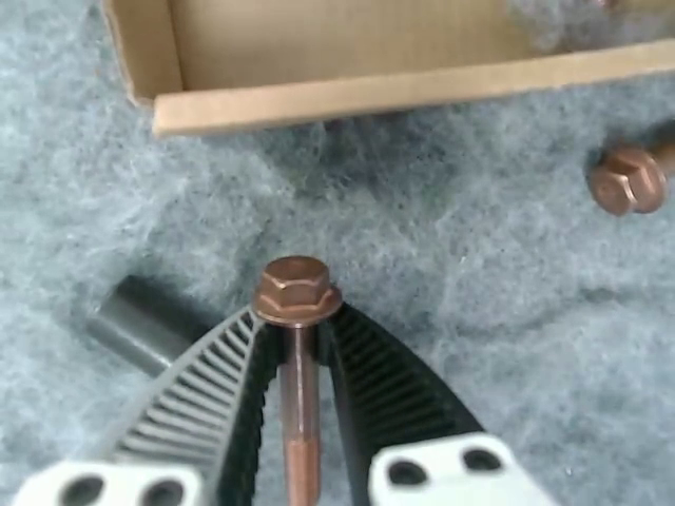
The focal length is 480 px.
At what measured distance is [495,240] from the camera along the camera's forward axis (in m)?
0.126

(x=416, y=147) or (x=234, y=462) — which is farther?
(x=416, y=147)

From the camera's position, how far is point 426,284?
128 mm

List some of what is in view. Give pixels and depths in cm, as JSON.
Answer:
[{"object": "dark sleeve", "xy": [134, 323], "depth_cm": 11.7}, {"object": "copper bolt", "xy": [301, 369], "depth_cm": 11.3}, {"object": "cardboard box", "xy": [347, 94], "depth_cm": 7.8}]

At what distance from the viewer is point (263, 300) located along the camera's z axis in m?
0.108

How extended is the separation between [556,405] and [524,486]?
77mm

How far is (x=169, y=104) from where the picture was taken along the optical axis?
77 millimetres

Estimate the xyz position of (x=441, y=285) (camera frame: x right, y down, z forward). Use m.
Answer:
(0.028, 0.007, 0.128)

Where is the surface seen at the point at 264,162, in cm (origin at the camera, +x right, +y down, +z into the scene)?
(-1.8, -2.4, 11.8)

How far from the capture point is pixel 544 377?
0.135m

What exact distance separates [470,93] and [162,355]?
0.301ft

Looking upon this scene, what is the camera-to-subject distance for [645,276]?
0.130 meters

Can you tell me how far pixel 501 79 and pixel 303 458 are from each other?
10.0 cm

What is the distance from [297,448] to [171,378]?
0.045 m

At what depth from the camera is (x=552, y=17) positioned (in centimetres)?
11.5

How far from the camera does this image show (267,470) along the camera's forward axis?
0.137m
